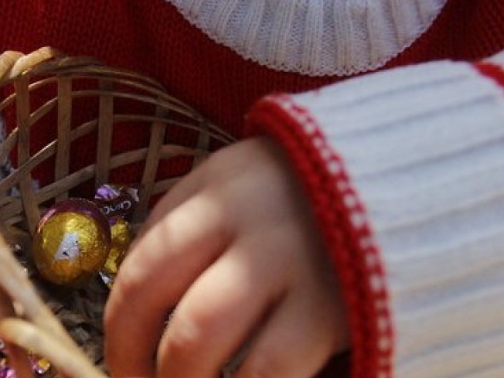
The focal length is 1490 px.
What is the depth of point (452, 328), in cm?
28.0
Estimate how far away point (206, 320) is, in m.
0.285
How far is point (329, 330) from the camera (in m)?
0.284
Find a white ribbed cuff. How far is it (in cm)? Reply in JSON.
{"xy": [449, 223], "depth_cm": 27.8}
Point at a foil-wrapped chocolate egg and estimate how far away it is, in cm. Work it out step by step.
Pixel: (70, 242)
Opposite edges: (53, 282), (89, 202)
Size in pixels = √((89 − 53)² + (282 − 202)²) = 88 px
Physical size ≈ 2.3 cm
Distance = focal length × physical size / size in pixels = 1490 × 2.3 / 88 = 38.9 cm
